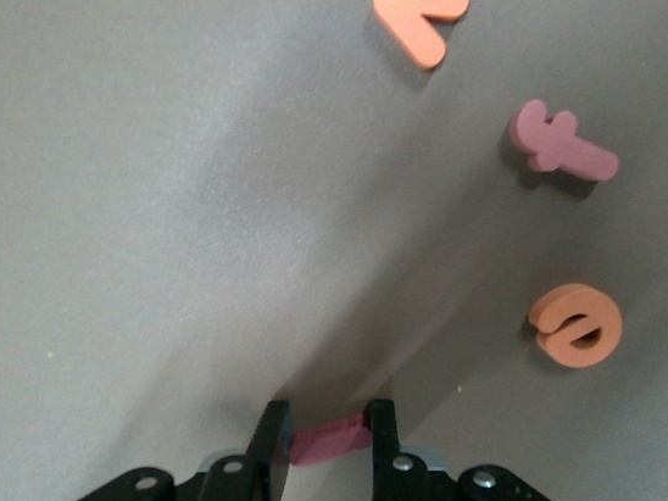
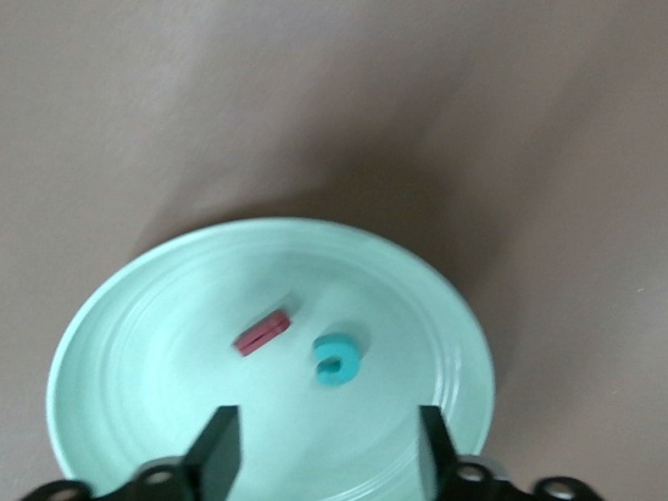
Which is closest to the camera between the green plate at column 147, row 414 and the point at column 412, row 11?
Of the green plate at column 147, row 414 and the point at column 412, row 11, the one in front from the camera's view is the point at column 412, row 11.
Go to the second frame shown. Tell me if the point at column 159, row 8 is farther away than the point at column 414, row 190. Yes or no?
No
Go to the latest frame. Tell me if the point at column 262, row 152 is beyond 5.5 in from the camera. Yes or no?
Yes
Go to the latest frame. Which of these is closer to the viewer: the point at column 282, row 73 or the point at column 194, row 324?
When the point at column 282, row 73 and the point at column 194, row 324 are compared by distance to the camera, the closer is the point at column 282, row 73.
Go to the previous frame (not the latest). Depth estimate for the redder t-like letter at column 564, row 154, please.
The camera sees the redder t-like letter at column 564, row 154 at a depth of 5.2 in.
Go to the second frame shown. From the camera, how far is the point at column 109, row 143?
The picture puts the point at column 109, row 143 at a depth of 7.5 in.
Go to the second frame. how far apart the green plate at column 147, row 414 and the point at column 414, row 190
The segment joining the green plate at column 147, row 414 and the point at column 414, row 190 has a length of 6.5 in.
